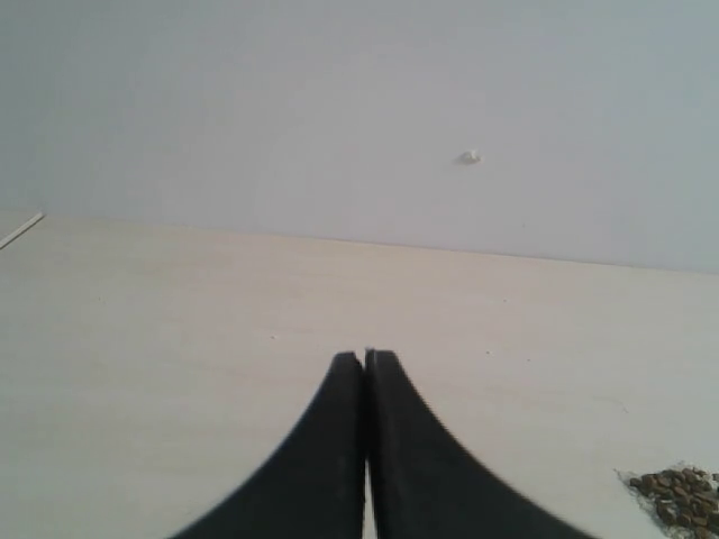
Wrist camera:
Along the camera's viewing axis, the spot at (125, 229) is seventy-one centimetres out.
Relative to the camera, the spot at (90, 463) sits at a depth of thirty-seven centimetres.
Measured from the camera, the spot at (263, 413) is forty-three centimetres away.
Straight-line distance, the spot at (125, 229) to the spot at (262, 250): eighteen centimetres.
For the spot at (543, 499) versus the spot at (262, 250), closer to the camera is the spot at (543, 499).
The depth of the spot at (233, 73) is sixty-four centimetres.
Relative to the camera, the spot at (603, 317) sits at a depth of sixty-one centimetres.
As the crow flies, the spot at (263, 413) to the spot at (233, 73) is thirty-nine centimetres.
